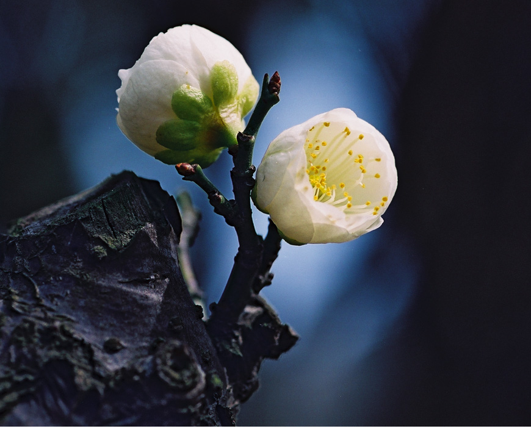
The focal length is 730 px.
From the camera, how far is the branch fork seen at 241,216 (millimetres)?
Somewhere near 103 millimetres.
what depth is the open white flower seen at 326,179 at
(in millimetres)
Estimated at 112 millimetres.
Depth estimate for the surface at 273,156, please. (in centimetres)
Somewhere near 9.8 centimetres.
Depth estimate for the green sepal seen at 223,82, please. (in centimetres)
About 10.5 centimetres from the camera.
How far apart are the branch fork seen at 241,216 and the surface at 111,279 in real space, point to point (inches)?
Around 0.8 inches, point to point.
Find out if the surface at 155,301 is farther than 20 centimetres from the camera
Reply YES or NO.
NO
